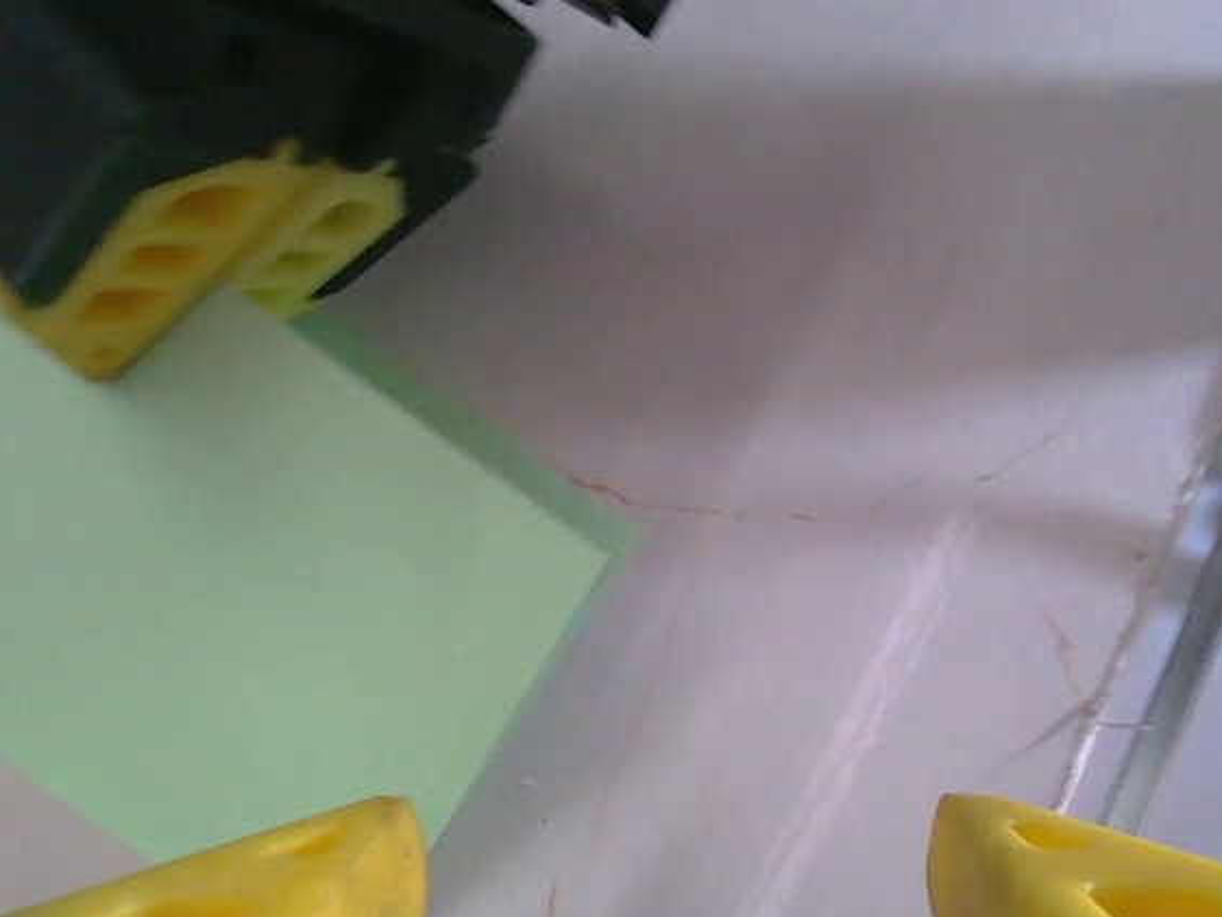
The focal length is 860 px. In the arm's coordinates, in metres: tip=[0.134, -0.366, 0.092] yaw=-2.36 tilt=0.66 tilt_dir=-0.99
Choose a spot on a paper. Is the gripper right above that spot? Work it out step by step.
Paper: at (247, 589)
Going straight down, the gripper lands at: (613, 776)
Gap right in the image: about -0.062 m
Gap up in the image: about 0.033 m
Image right, in the arm's axes = (cos(yaw), sin(yaw)) = (cos(-2.36), sin(-2.36)) = (-0.710, -0.704)
Image up, in the arm's axes = (-sin(yaw), cos(yaw)) = (0.704, -0.710)
Move = gap right * image right + gap up * image up = -0.062 * (-0.710, -0.704) + 0.033 * (0.704, -0.710) = (0.067, 0.020) m
Goal = tip + move = (0.134, -0.366) + (0.067, 0.020) = (0.201, -0.346) m
Distance to move = sqrt(0.067^2 + 0.020^2) = 0.070 m
Lined up (within 0.02 m)? 0.070 >= 0.02, so no
